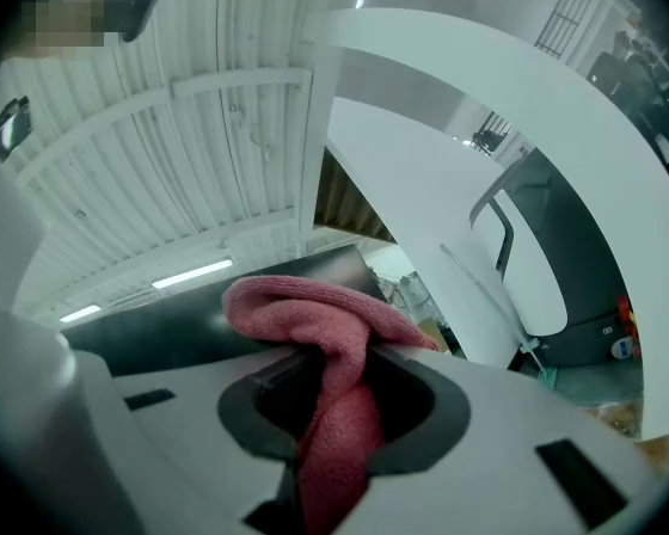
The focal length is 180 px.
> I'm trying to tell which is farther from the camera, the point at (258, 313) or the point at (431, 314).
The point at (431, 314).
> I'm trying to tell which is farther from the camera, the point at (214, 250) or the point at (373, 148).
The point at (214, 250).
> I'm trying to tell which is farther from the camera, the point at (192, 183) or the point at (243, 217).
The point at (243, 217).
